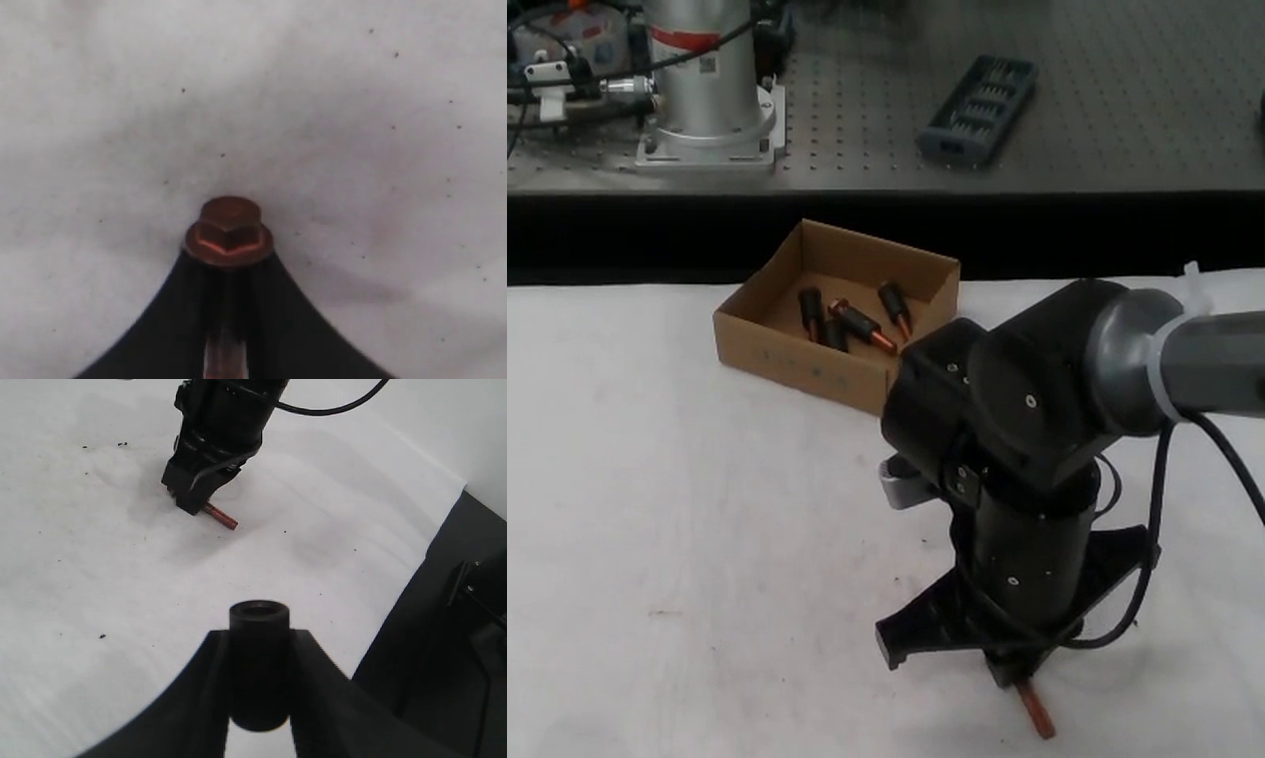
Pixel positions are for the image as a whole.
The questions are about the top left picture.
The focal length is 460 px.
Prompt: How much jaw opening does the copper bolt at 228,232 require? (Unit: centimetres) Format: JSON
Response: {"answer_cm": 2.0}

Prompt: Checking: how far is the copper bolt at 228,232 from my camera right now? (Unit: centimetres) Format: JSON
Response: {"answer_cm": 10.8}

